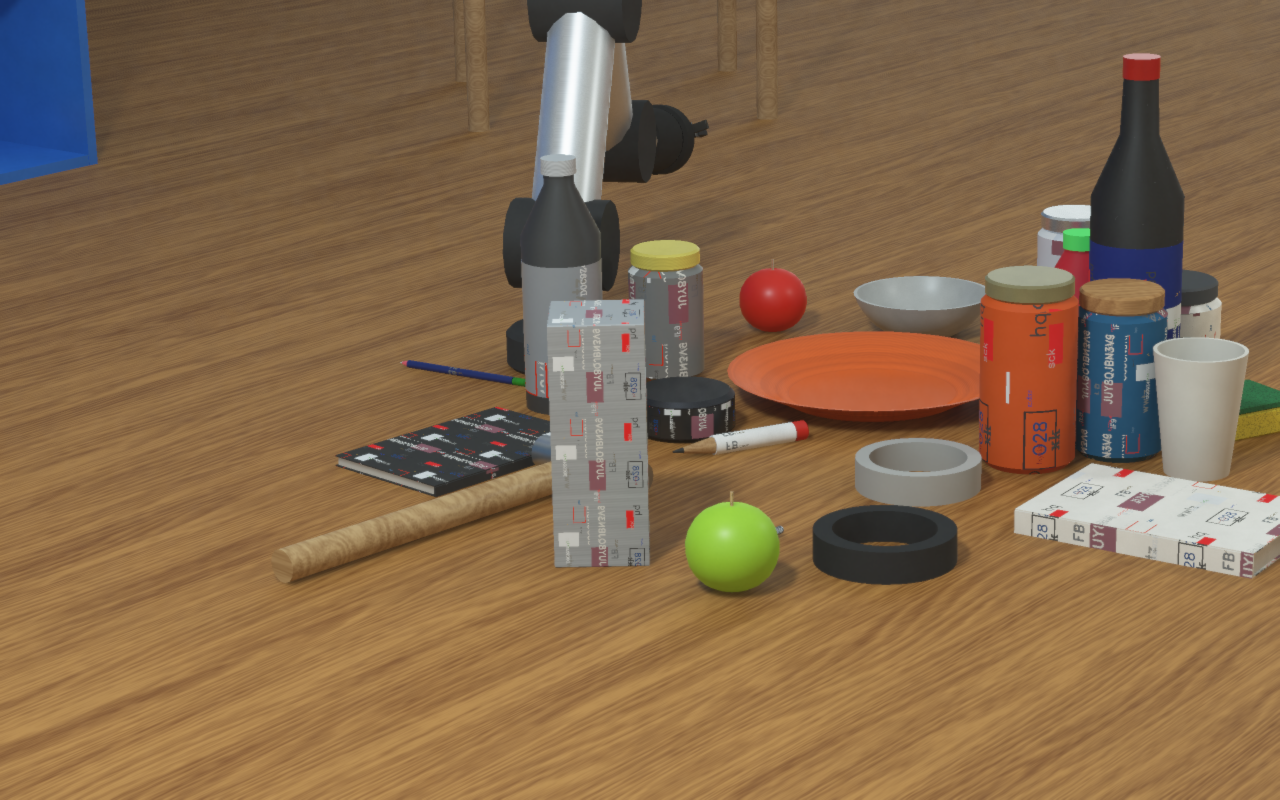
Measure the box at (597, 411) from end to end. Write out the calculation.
Real size ≈ 19.1 cm
Endpoints: (595, 300), (601, 566)
Size in the image = √((601 − 595)² + (566 − 300)²) = 266 px
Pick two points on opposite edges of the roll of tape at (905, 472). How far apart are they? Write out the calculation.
Real size ≈ 9.5 cm
Endpoints: (855, 472), (980, 472)
Size in the image = 980 − 855 = 125 px
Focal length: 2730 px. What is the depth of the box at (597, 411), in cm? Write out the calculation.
Depth = focal length × real size ÷ size in the image = 2730 × 19.1 ÷ 266 = 196.0 cm
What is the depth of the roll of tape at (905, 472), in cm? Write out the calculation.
Depth = focal length × real size ÷ size in the image = 2730 × 9.5 ÷ 125 = 207.5 cm
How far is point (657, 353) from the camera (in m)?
2.396
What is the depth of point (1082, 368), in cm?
215.7
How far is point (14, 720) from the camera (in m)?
1.717
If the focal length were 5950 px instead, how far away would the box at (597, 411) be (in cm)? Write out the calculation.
Depth = focal length × real size ÷ size in the image = 5950 × 19.1 ÷ 266 = 427.2 cm
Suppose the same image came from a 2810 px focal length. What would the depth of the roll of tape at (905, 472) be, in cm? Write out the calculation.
Depth = focal length × real size ÷ size in the image = 2810 × 9.5 ÷ 125 = 213.6 cm
